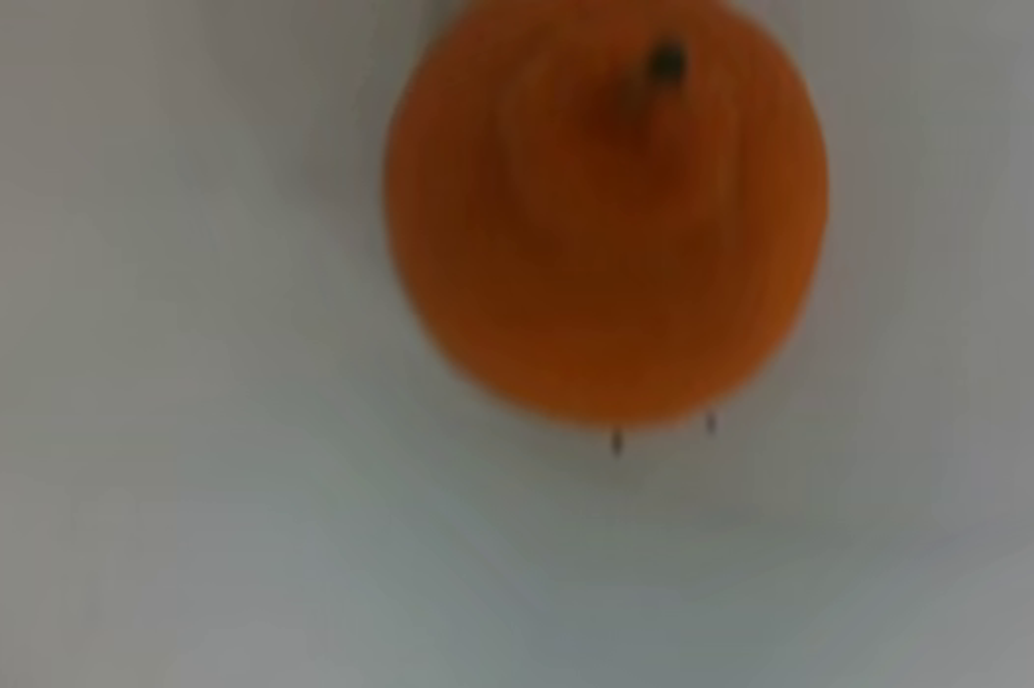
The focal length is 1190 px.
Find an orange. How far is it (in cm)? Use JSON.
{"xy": [606, 205], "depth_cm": 23.2}
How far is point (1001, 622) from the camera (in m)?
0.27
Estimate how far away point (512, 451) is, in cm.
26.8
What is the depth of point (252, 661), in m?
0.27
